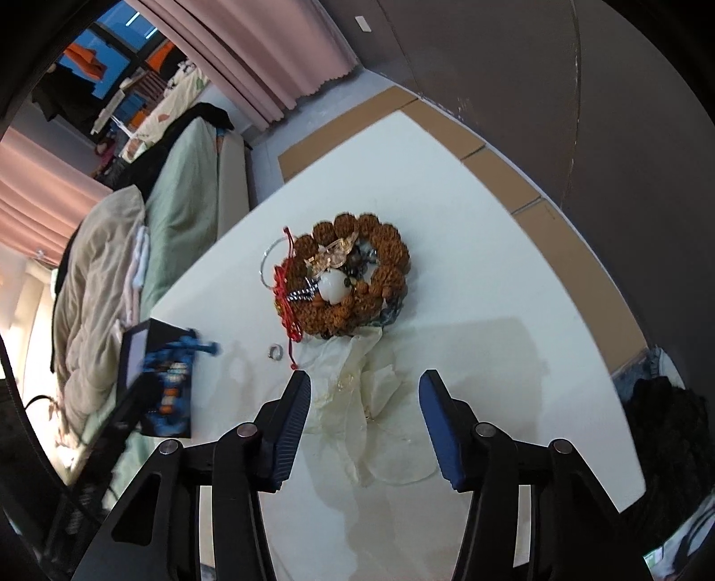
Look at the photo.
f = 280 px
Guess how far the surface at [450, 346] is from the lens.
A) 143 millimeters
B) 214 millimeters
A
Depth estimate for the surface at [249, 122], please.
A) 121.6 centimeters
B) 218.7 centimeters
A
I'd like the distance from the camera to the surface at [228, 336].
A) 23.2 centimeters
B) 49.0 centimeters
A
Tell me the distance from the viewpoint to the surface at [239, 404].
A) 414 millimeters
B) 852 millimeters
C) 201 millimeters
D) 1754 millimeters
C
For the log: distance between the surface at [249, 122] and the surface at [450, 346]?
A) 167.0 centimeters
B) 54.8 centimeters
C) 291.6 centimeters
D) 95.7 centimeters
A
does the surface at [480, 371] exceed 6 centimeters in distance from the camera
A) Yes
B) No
A
